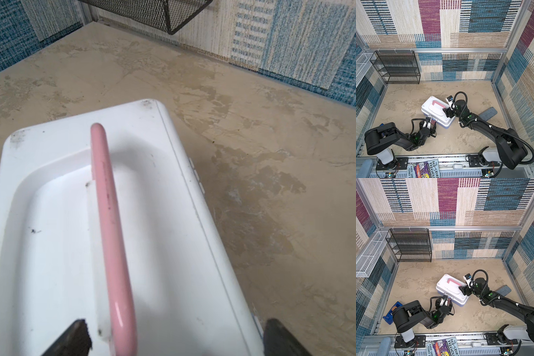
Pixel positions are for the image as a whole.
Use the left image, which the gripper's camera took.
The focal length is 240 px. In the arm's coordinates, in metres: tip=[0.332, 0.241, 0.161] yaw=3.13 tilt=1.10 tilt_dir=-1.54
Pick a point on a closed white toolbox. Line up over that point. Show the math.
Closed white toolbox: at (47, 249)
Going straight down, the gripper lands at: (176, 342)
Offset right in the image ≈ -0.082 m
Offset up in the image ≈ 0.050 m
Image right, in the arm's axes = (cos(yaw), sin(yaw)) = (cos(3.13), sin(3.13)) = (-1.000, 0.012)
Image up, in the arm's axes = (-sin(yaw), cos(yaw)) = (-0.012, -1.000)
Move = offset right × image right + offset up × image up = -0.082 × (-1.000, 0.012) + 0.050 × (-0.012, -1.000) = (0.081, -0.051) m
Target = tip + move = (0.332, 0.241) + (0.081, -0.051) = (0.413, 0.190) m
Length of the move = √(0.081² + (-0.051)²) = 0.096 m
Lined up before moving (within 0.02 m)? 0.096 ≥ 0.02, so no
